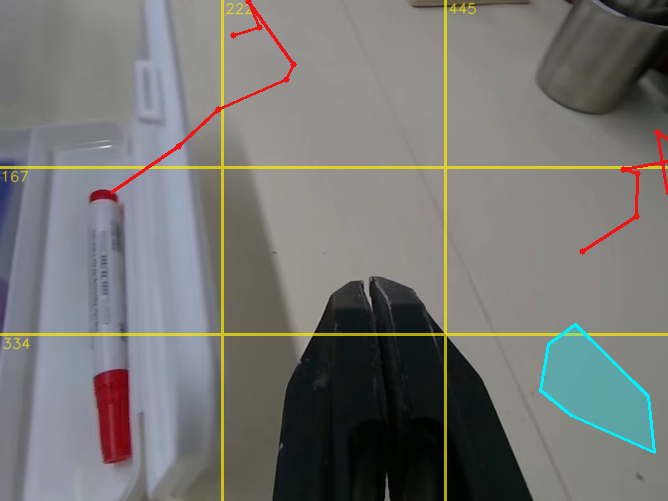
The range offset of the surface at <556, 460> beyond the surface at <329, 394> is 10.8cm.
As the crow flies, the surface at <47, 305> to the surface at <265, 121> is 15.9cm.
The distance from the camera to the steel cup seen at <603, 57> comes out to 28.3cm.
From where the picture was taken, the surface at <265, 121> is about 26.2cm away.
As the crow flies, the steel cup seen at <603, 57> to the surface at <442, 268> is 20.7cm.
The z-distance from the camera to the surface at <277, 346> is 18.2cm.
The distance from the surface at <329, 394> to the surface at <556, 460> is 15.9cm.
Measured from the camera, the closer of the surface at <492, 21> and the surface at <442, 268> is the surface at <442, 268>.
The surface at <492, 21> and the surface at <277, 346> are 35.9cm apart.
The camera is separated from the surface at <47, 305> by 17.9cm.
